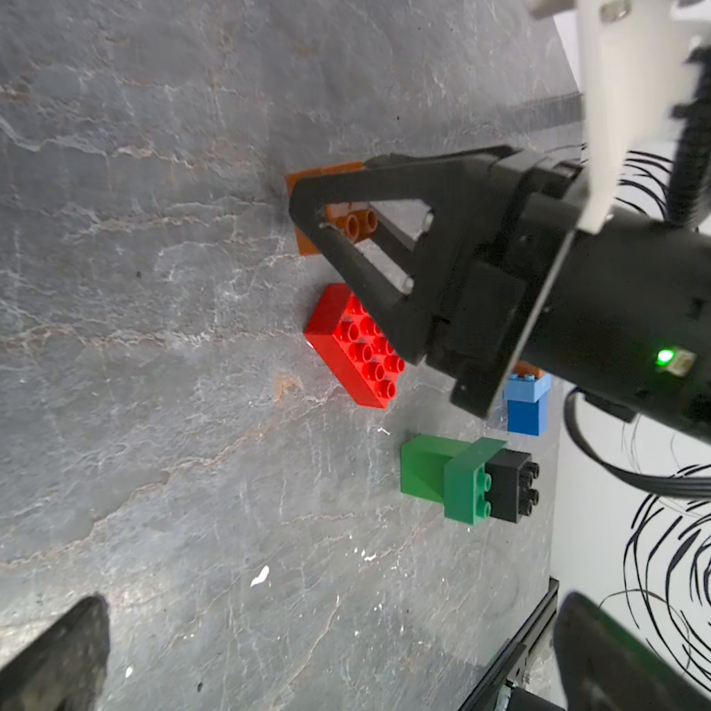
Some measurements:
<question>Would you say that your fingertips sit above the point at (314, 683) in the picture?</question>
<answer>Yes.</answer>
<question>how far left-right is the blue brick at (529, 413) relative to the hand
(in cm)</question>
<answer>The lateral move that lines the hand up with the blue brick at (529, 413) is 21.0 cm right.</answer>
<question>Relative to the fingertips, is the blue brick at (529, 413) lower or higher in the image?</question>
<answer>In the image, the blue brick at (529, 413) appears higher than the fingertips.</answer>
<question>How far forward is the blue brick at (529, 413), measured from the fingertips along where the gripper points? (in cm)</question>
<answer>In the pointing direction, the distance still to close between the jaws and the blue brick at (529, 413) is 34.3 cm.</answer>
